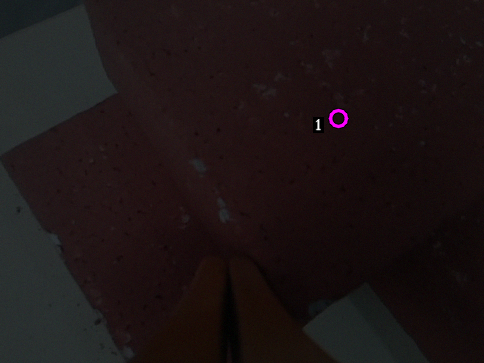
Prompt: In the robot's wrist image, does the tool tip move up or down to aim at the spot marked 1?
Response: up

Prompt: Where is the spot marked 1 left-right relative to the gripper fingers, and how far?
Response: 0.031 m right

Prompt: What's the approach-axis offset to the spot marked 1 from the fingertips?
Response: 0.020 m

